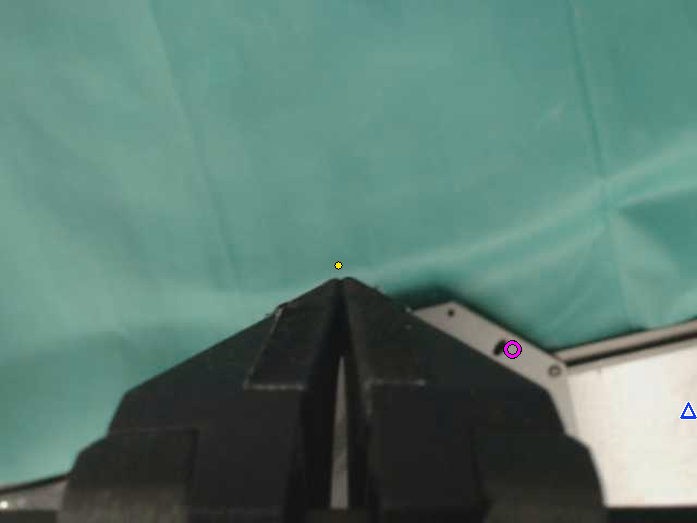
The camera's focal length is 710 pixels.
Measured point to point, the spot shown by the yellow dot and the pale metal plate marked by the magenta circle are 12.4 centimetres apart.
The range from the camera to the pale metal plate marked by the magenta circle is 44.4 centimetres.
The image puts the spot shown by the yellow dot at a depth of 46.7 centimetres.
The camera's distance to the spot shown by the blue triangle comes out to 46.7 centimetres.
